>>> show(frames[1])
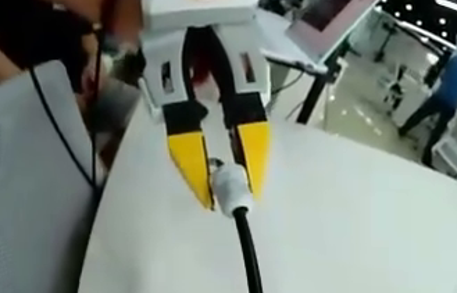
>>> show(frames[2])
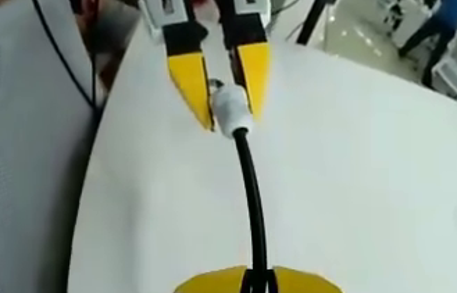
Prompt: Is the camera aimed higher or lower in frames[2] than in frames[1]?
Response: lower

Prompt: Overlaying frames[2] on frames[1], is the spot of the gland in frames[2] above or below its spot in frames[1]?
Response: above

